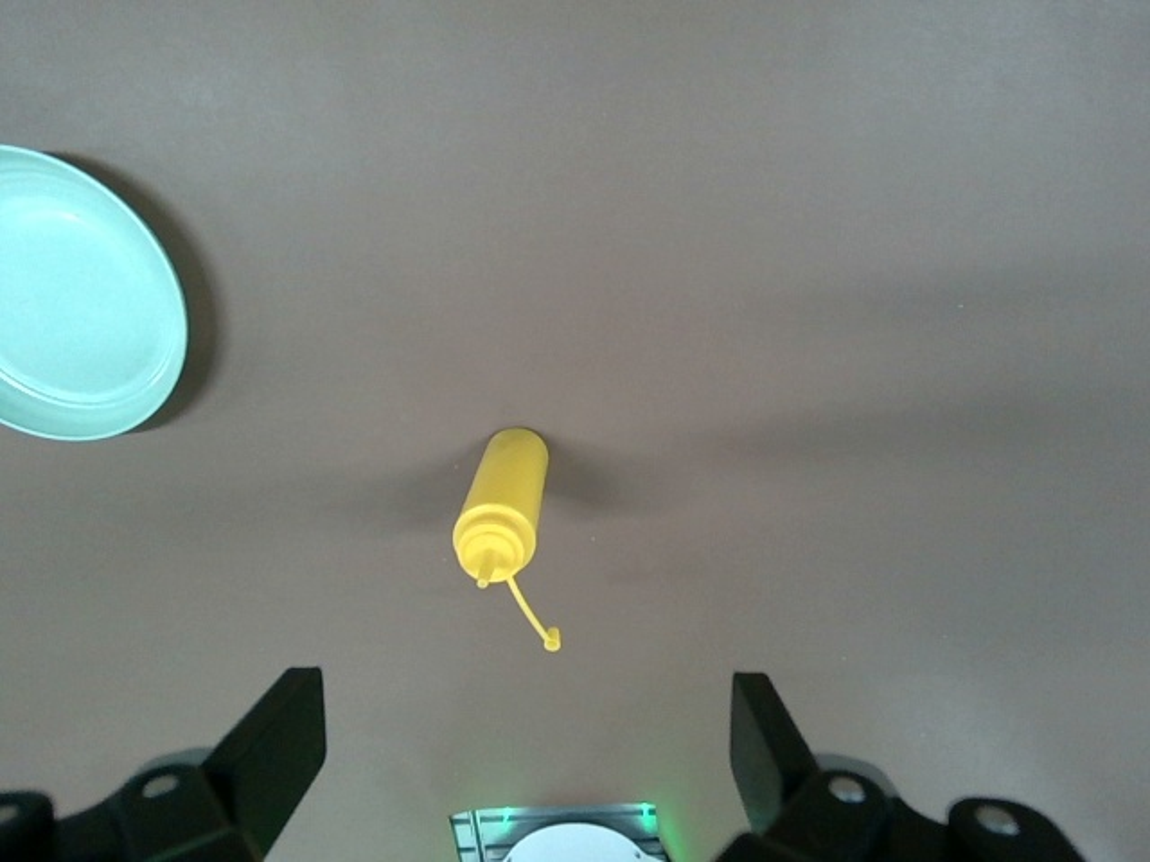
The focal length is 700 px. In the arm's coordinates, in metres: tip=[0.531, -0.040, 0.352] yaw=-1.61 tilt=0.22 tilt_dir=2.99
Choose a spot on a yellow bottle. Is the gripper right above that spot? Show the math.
Yellow bottle: pixel (496, 525)
Where the gripper would land: (570, 353)
Gap right in the image ≈ -0.038 m
Gap up in the image ≈ -0.066 m
Image right, in the arm's axes = (cos(yaw), sin(yaw)) = (cos(-1.61), sin(-1.61)) = (-0.039, -0.999)
Image up, in the arm's axes = (-sin(yaw), cos(yaw)) = (0.999, -0.039)
Move = gap right * image right + gap up * image up = -0.038 * (-0.039, -0.999) + (-0.066) * (0.999, -0.039) = (-0.064, 0.041) m
New position = tip + move = (0.531, -0.040) + (-0.064, 0.041) = (0.467, 0.001) m
Distance to move = sqrt((-0.064)^2 + 0.041^2) = 0.076 m
Lined up (within 0.02 m)? 0.076 >= 0.02, so no
